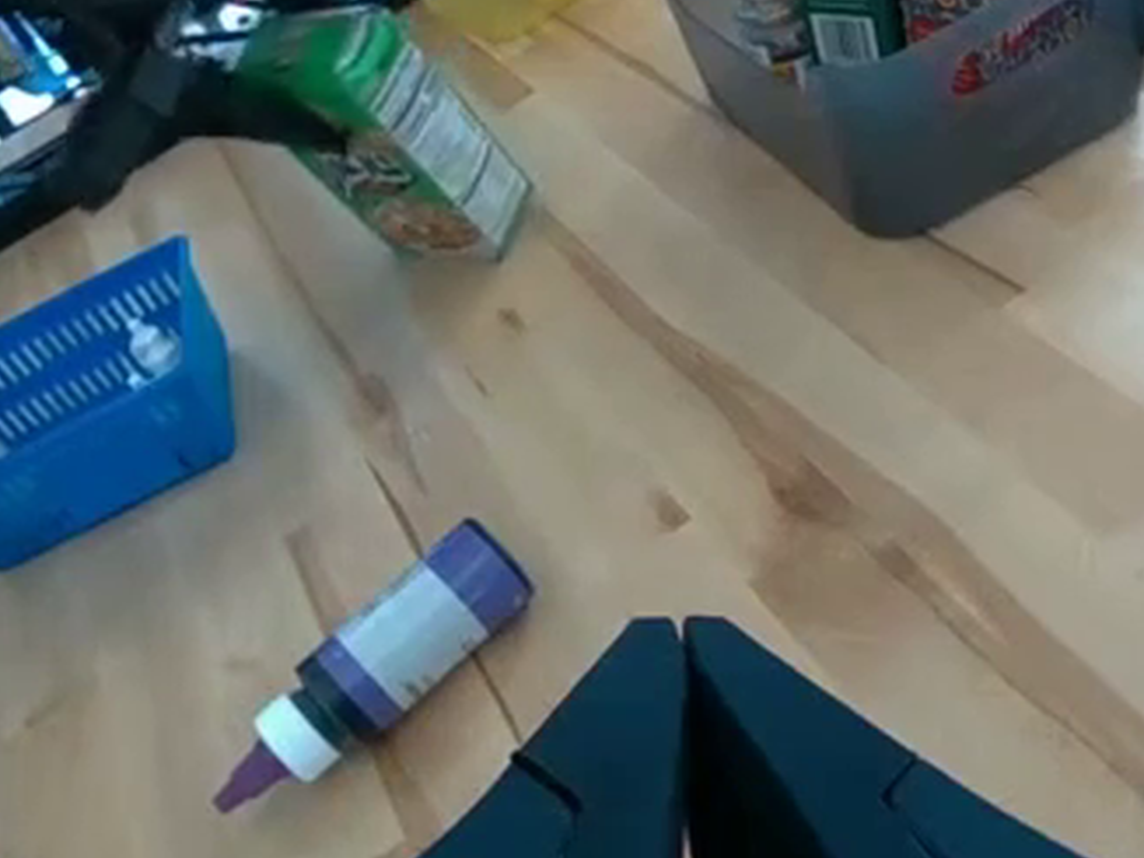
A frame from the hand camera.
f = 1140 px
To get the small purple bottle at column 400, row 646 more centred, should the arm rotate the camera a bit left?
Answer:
yes
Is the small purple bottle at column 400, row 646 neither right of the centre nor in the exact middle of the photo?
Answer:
yes
